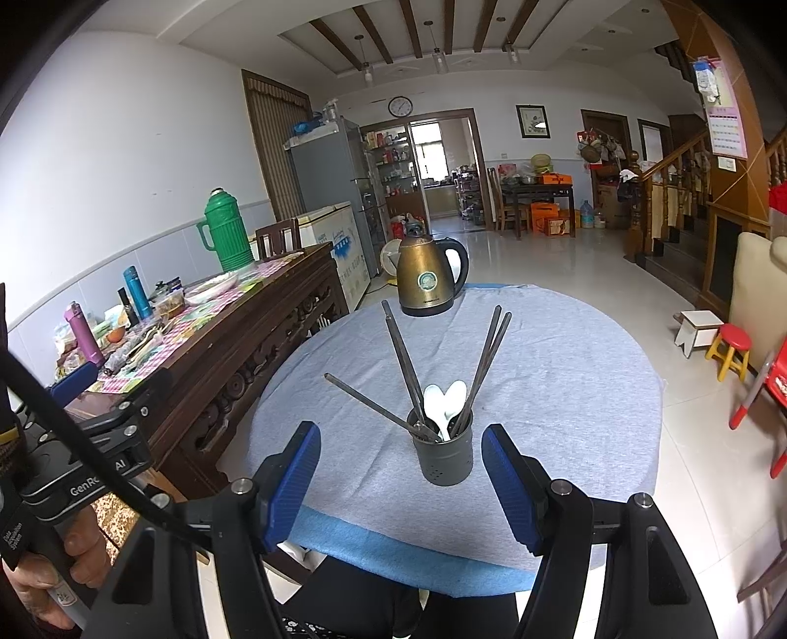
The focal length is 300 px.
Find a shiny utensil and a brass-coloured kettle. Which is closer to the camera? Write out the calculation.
Shiny utensil: pixel (424, 433), depth ≈ 34.7 cm
Brass-coloured kettle: pixel (424, 278), depth ≈ 79.1 cm
Compare the depths: 34.7 < 79.1
Answer: shiny utensil
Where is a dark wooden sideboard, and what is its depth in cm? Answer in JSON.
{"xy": [222, 369], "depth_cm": 56.4}
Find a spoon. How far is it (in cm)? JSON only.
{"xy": [433, 395], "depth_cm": 35.9}
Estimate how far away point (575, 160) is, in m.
3.540
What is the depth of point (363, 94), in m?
3.512
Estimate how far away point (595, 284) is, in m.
2.178
